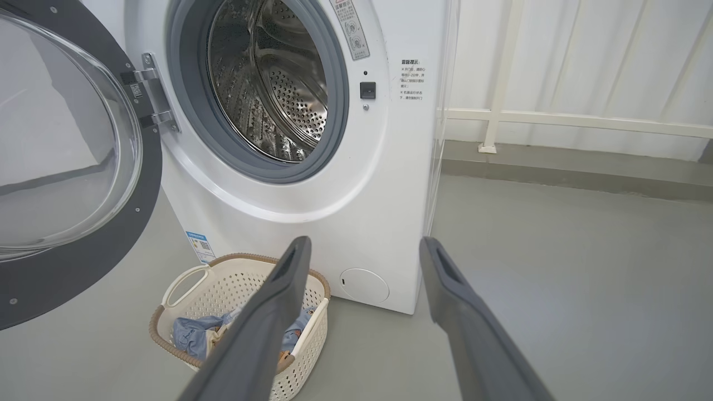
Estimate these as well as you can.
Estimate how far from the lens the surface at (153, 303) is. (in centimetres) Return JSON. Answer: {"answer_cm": 63.8}
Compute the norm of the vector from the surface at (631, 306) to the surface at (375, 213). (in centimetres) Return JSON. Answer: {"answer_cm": 61.4}
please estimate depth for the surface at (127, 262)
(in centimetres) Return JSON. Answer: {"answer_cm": 77.2}
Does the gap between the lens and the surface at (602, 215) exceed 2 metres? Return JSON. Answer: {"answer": false}
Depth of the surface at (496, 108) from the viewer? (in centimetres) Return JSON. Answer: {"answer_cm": 103.5}
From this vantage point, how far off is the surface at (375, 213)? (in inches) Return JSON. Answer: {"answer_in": 17.6}
